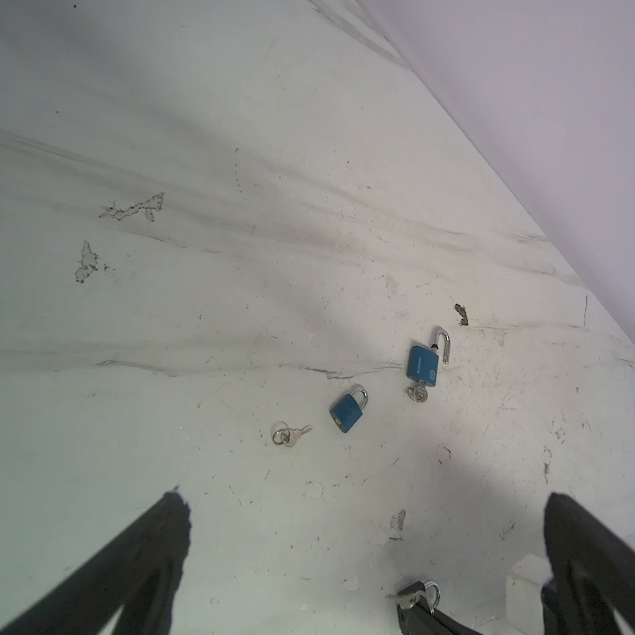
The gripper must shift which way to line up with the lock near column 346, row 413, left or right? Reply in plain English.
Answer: With respect to the fingers, the lock near column 346, row 413 is located on the left.
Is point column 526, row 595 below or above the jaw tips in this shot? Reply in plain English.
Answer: In the shot, point column 526, row 595 is below the jaw tips.
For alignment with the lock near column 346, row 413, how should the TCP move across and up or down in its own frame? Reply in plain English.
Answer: Aligning the claw with the lock near column 346, row 413 in gripper coordinates takes 2.0 cm to the left and 14.3 cm down.
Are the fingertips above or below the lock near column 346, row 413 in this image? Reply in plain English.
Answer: In the image, the fingertips are below the lock near column 346, row 413.
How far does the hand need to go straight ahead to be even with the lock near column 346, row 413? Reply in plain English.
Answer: Along the tool axis, the lock near column 346, row 413 sits beyond the tool tip by 20.1 cm.
